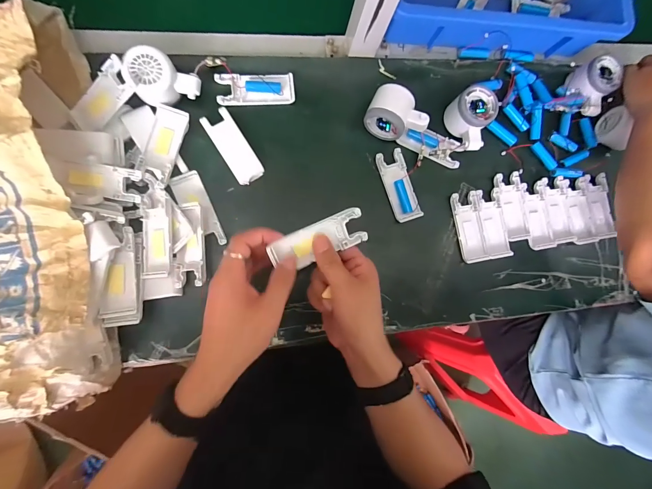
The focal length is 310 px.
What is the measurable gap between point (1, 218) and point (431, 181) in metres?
0.53

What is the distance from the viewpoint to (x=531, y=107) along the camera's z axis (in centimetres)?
49.7

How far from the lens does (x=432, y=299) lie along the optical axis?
44.9 cm

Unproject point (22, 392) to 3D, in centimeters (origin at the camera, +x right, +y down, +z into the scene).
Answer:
(-31.7, 15.5, 32.4)

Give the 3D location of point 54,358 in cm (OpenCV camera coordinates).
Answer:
(-27.5, 11.6, 31.3)

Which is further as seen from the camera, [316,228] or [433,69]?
[433,69]

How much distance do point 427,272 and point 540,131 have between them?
0.30m

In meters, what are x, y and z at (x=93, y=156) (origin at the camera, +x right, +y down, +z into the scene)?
(-0.282, -0.106, 0.376)

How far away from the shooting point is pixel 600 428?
54.2 cm

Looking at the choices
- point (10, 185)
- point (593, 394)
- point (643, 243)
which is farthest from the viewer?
point (593, 394)

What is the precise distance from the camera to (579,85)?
0.50m

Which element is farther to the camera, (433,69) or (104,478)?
(433,69)

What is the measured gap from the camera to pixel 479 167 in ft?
1.61

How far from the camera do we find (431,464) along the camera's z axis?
35.7 cm

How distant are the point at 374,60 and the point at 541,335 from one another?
0.62 m

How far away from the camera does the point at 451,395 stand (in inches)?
45.41

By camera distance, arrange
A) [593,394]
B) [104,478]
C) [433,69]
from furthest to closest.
[593,394] > [433,69] > [104,478]

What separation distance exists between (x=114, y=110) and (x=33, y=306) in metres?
0.24

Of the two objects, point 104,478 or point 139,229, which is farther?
point 139,229

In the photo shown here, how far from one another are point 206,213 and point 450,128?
1.264ft

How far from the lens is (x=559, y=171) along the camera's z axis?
1.665 ft

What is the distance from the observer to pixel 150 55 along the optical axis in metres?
0.37

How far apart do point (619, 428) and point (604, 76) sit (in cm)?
57.3
